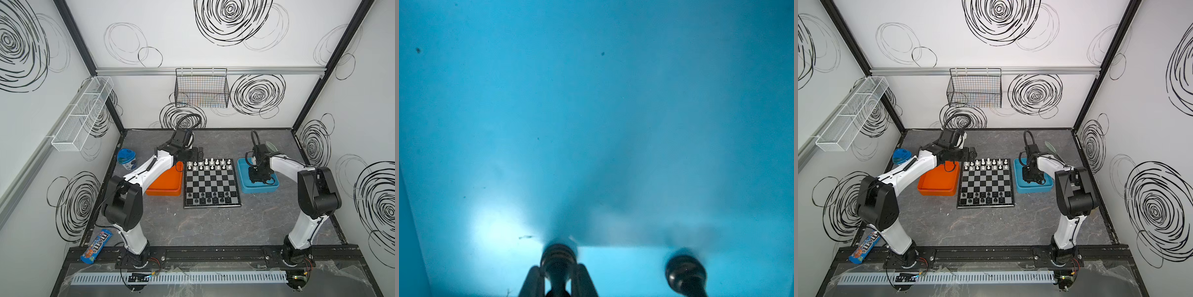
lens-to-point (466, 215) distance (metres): 0.10
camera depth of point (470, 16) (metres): 0.08
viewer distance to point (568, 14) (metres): 0.08
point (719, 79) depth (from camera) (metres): 0.09
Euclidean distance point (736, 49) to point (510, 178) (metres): 0.10
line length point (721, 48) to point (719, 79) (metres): 0.01
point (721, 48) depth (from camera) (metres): 0.09
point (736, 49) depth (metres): 0.09
